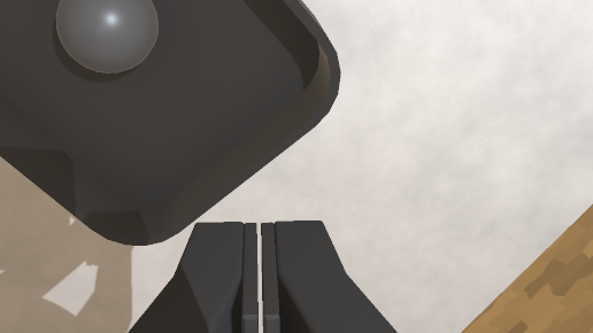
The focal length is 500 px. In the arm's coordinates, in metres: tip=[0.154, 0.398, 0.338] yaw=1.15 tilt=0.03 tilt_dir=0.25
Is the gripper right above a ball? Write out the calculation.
Ball: at (107, 23)
Going straight down, the gripper lands at: (248, 11)
Offset right in the image ≈ -0.075 m
Offset up in the image ≈ 0.006 m, ignoring height (the point only appears below the landing spot because of the viewpoint)
Image right, in the arm's axes = (cos(yaw), sin(yaw)) = (cos(1.15), sin(1.15)) = (0.408, 0.913)
Image up, in the arm's axes = (-sin(yaw), cos(yaw)) = (-0.913, 0.408)
Move = offset right * image right + offset up * image up = -0.075 * (0.408, 0.913) + 0.006 * (-0.913, 0.408) = (-0.036, -0.066) m
Goal = tip + move = (0.154, 0.398) + (-0.036, -0.066) = (0.118, 0.332) m
Length of the move = sqrt((-0.036)^2 + (-0.066)^2) = 0.075 m
Lined up (within 0.02 m)? 0.075 >= 0.02, so no
